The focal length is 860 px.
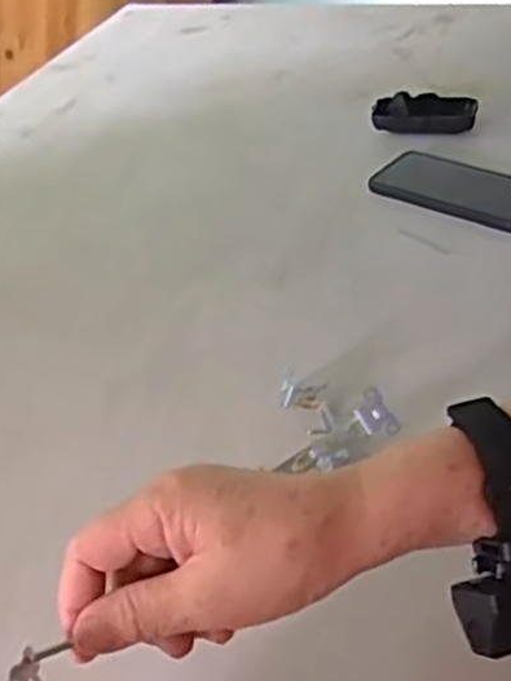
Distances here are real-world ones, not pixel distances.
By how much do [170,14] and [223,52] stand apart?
0.853 feet

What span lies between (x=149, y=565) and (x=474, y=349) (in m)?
0.352

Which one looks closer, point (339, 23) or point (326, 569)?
point (326, 569)

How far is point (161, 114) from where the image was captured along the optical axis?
1.047 meters

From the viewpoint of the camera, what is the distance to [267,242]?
794mm

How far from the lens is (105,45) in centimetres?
129.7

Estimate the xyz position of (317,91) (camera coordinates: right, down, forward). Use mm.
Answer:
(82, -326, 1103)

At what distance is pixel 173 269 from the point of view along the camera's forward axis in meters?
0.768

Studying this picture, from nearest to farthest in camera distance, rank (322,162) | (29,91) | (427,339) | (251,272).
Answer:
1. (427,339)
2. (251,272)
3. (322,162)
4. (29,91)

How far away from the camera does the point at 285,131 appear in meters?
0.995

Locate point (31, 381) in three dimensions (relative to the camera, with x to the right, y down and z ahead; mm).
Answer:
(-174, 31, 687)

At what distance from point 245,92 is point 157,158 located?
0.201 metres

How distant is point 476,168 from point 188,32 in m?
0.635

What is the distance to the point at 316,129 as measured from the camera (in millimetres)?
1000

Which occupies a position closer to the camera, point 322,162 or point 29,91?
point 322,162

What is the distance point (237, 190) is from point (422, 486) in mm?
573

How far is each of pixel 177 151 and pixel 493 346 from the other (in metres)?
0.473

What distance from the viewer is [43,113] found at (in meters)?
1.124

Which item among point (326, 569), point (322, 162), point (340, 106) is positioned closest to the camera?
point (326, 569)

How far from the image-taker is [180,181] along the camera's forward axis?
36.11 inches

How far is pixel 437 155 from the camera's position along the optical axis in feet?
2.895

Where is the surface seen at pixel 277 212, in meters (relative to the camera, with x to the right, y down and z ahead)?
(0.023, -0.127, 0.844)
